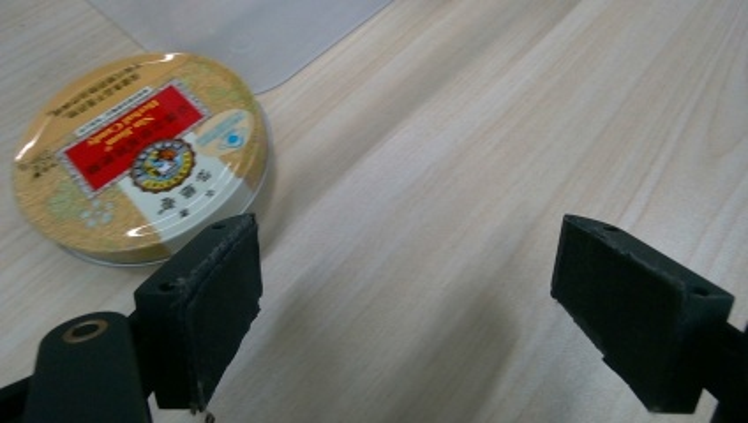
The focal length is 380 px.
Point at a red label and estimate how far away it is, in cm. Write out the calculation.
Position in the image: (159, 118)
Edges: (78, 172), (190, 101)
Apparent size = √((190 - 78)² + (172 - 101)²) = 133 px
True size ≈ 3.7 cm
Depth = focal length · true size / apparent size = 380 · 3.7 / 133 = 10.6 cm
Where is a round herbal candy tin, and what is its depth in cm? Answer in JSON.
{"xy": [142, 163], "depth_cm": 10.8}
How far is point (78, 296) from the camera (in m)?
0.12
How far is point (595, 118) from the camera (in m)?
0.15
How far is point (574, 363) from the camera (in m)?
0.11
